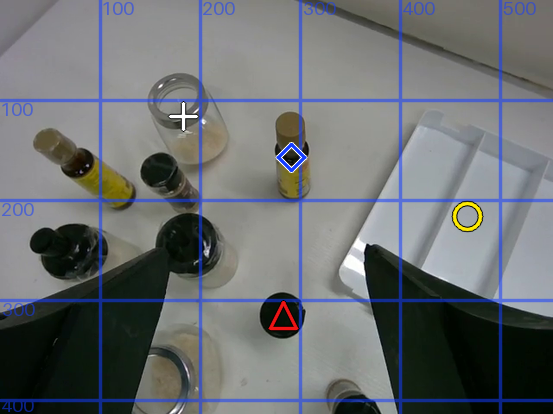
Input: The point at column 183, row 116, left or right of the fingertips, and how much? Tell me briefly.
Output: Around 100 mm left.
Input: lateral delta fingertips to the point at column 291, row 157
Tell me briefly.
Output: Roughly 20 mm right.
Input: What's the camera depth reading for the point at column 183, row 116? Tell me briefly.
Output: 383 mm.
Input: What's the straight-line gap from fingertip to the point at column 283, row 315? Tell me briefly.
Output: Close to 167 mm.
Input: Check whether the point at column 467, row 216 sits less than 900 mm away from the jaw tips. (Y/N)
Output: Y
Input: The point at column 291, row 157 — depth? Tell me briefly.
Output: About 352 mm from the camera.
